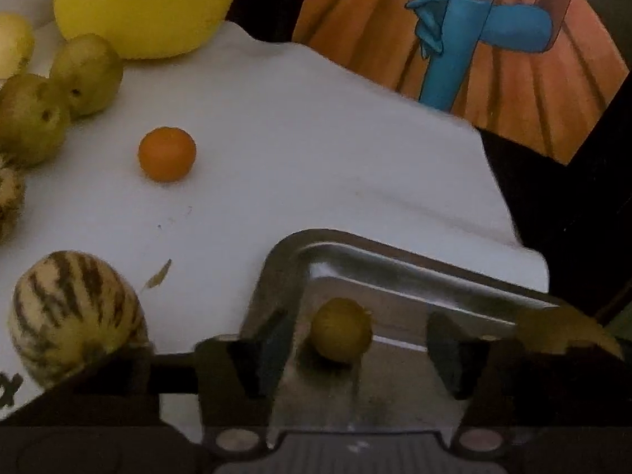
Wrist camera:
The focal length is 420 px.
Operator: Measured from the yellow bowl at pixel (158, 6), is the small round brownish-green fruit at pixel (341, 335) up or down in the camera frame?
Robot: down
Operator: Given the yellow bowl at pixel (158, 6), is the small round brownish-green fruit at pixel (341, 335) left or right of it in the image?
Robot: right
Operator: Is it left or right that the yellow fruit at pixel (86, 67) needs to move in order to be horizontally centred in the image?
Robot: right
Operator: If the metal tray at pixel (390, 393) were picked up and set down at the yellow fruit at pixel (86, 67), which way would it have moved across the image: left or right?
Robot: left
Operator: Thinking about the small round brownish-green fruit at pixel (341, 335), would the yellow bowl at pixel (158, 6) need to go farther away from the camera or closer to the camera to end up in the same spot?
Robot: closer
